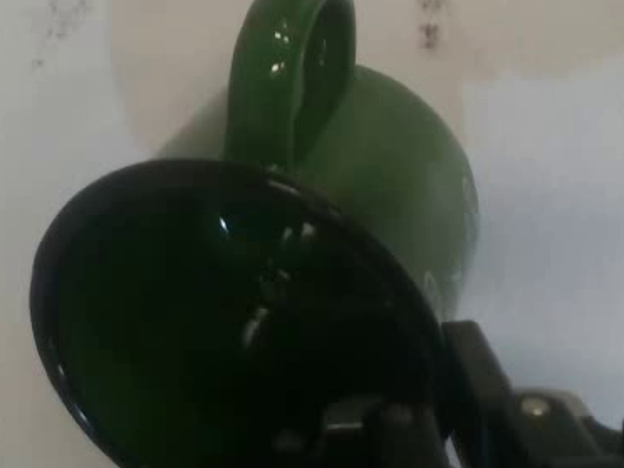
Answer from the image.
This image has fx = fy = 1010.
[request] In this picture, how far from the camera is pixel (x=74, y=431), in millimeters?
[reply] 329 millimeters
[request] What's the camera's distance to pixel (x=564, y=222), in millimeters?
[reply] 271 millimeters
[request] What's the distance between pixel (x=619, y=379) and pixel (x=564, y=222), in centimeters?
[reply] 4.4 centimeters
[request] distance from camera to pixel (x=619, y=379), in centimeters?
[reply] 27.4 centimeters
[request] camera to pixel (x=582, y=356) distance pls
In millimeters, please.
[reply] 276 millimeters
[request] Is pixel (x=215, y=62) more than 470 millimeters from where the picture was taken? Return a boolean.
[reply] false
